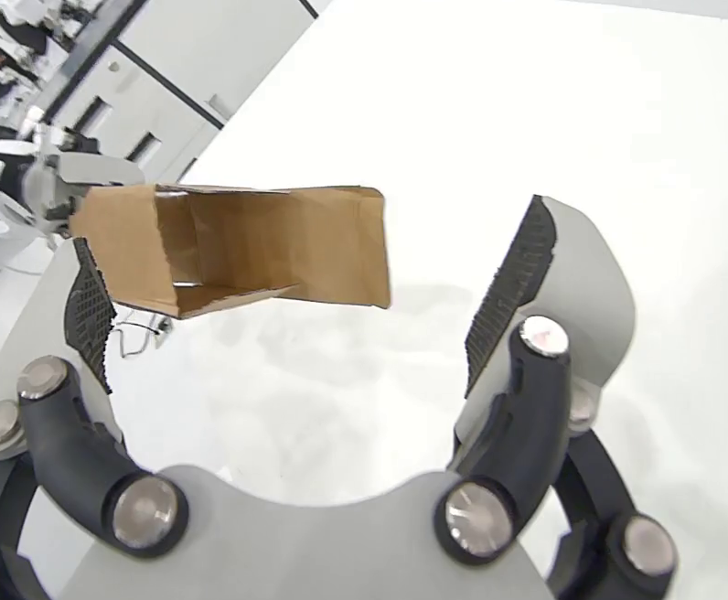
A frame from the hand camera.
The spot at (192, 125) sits 971 mm from the camera.
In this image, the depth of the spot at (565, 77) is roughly 396 mm.
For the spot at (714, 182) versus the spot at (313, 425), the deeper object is the spot at (313, 425).
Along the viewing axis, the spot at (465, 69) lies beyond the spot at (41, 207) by 156 mm.
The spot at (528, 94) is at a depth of 415 mm.
